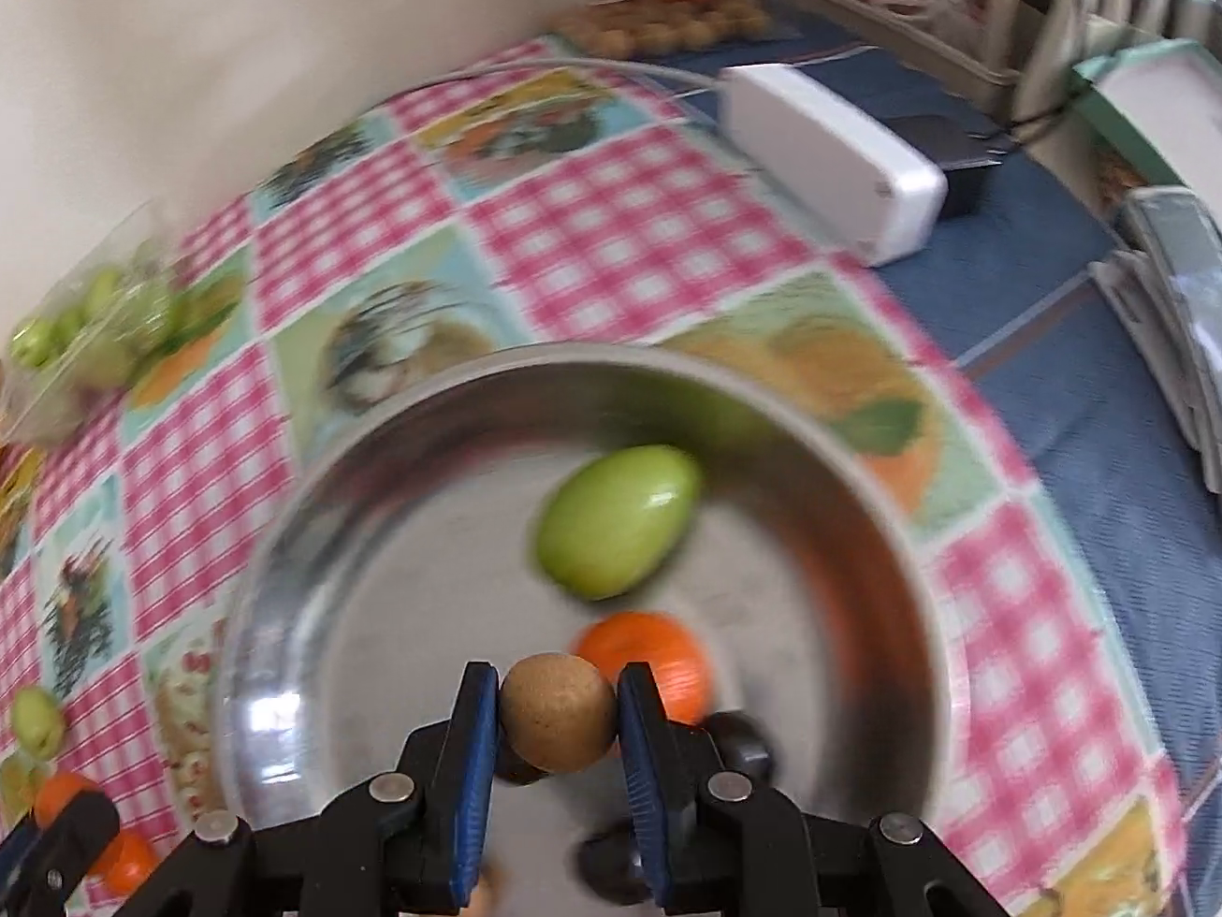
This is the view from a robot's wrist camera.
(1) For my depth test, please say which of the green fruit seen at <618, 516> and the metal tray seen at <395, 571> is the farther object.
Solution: metal tray
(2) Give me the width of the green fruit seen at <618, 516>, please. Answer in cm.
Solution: 4
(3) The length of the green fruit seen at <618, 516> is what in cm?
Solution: 5
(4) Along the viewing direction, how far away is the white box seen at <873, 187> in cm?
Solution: 17
